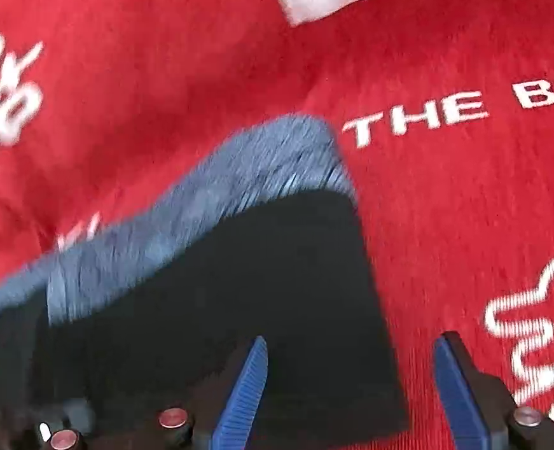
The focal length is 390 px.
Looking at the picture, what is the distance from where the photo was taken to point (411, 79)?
0.773 feet

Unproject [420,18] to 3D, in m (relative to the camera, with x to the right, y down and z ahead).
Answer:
(0.090, -0.141, 0.224)

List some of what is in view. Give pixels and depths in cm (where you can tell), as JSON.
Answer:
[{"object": "red blanket", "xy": [486, 223], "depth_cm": 16.8}, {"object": "pants", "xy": [295, 286]}]

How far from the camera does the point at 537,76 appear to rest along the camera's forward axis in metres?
0.193

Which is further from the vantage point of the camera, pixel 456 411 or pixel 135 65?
pixel 135 65

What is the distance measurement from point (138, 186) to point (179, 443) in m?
0.284

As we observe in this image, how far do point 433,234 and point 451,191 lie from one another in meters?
0.026

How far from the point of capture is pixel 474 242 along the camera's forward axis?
16.7 centimetres

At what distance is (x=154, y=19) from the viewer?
0.226m

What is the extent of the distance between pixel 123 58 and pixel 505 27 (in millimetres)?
270

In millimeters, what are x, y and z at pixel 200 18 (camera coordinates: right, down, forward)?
(-55, -134, 228)

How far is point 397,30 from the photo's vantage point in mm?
234

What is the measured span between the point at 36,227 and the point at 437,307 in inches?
16.89

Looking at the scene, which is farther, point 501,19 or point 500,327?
point 501,19

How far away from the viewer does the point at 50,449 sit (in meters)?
0.067

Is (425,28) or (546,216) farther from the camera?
(425,28)

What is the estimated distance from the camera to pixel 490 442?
0.203 feet

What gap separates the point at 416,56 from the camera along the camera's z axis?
239 mm
